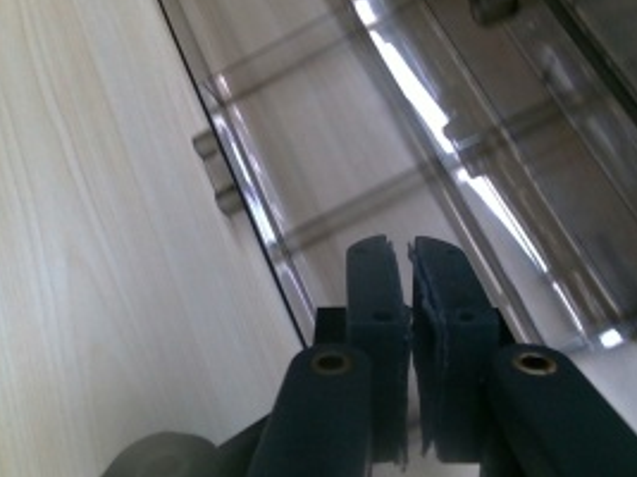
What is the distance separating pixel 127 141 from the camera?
226 mm

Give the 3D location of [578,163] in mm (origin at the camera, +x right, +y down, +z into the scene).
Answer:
(93, -27, 179)

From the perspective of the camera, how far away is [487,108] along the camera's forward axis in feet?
0.63

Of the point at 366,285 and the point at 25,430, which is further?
the point at 25,430

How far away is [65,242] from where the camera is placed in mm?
220

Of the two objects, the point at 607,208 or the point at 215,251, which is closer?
the point at 607,208

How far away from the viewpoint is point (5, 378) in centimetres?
21.0

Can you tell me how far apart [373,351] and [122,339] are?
0.504 ft

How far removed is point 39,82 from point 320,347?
231 millimetres

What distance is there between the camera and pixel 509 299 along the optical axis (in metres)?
0.17

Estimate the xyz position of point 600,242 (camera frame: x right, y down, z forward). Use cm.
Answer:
(9.6, 0.1, 17.0)

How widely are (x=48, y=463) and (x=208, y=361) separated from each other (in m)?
0.07

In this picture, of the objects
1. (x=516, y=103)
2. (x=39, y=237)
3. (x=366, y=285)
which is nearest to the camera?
(x=366, y=285)

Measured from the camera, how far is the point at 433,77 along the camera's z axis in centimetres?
19.9

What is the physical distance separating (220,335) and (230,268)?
2.5cm

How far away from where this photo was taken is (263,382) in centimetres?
18.5

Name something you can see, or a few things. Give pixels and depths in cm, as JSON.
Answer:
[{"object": "open drawer", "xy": [351, 141], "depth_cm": 20.1}]

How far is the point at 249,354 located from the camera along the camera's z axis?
7.45 inches
